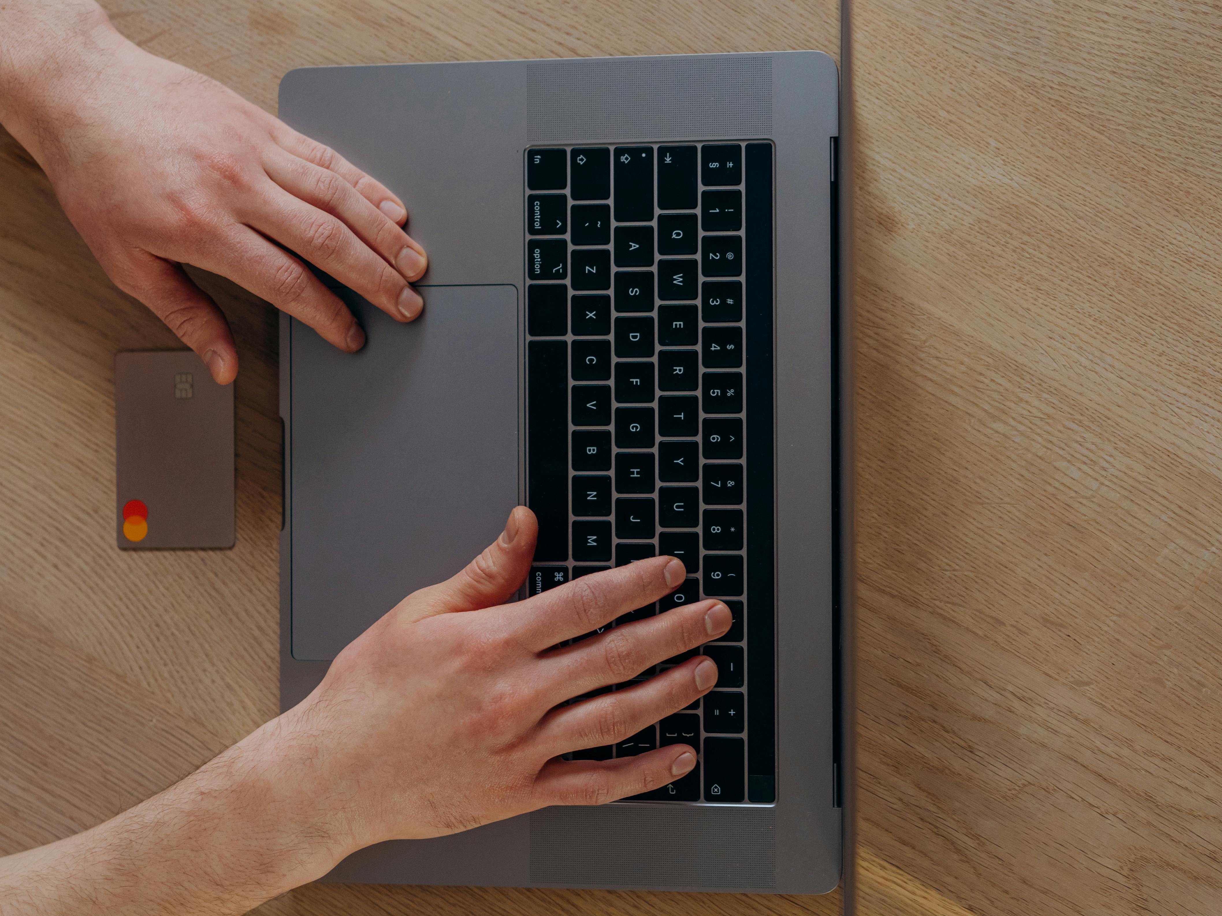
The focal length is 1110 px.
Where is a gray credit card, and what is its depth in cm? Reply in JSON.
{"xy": [172, 453], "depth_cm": 49.2}
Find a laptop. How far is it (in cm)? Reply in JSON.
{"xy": [593, 427], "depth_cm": 45.7}
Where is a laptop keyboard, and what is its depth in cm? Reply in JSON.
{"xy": [660, 413], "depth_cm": 45.3}
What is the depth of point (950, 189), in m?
0.472
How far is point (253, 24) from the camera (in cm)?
49.4
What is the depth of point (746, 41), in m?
0.480
